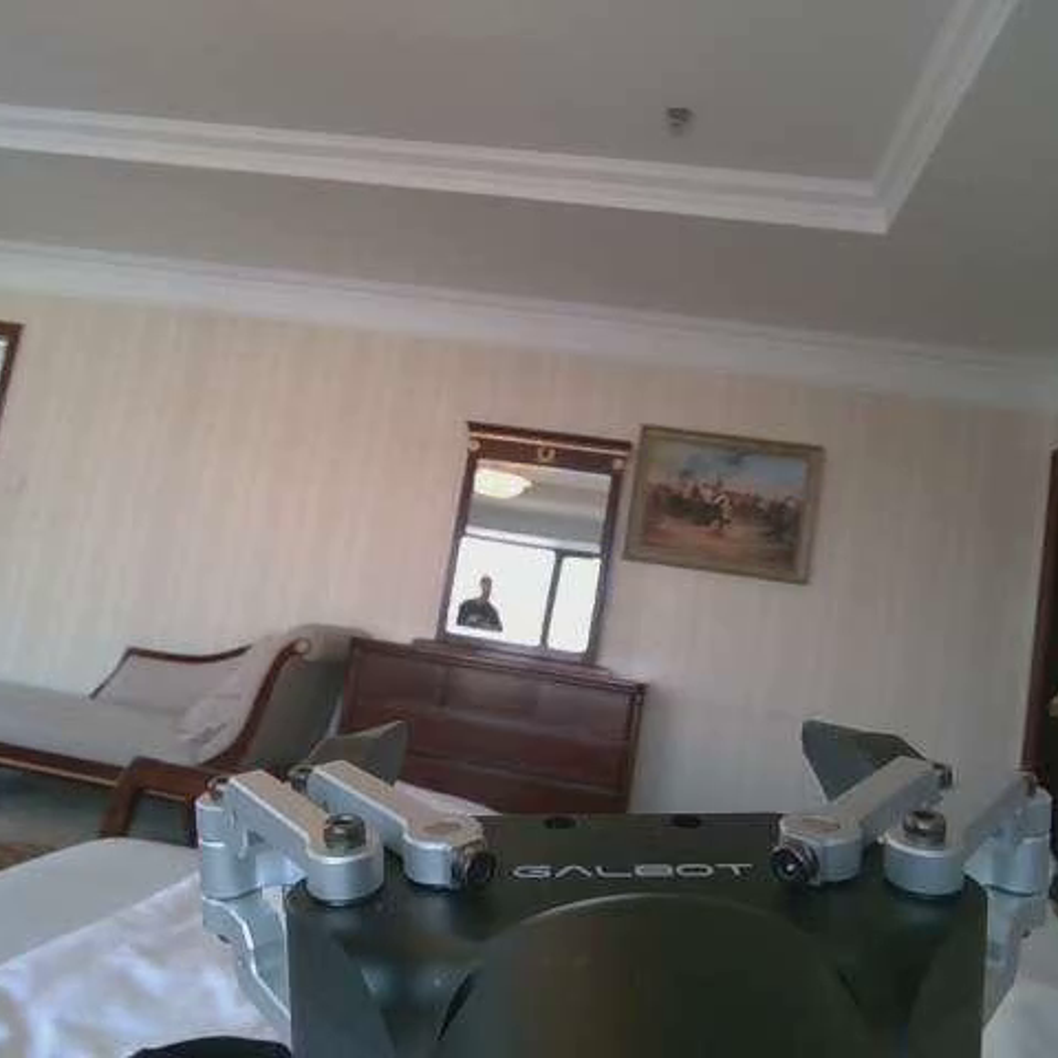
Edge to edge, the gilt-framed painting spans 0.77 m.
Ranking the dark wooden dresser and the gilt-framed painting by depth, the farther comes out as the gilt-framed painting.
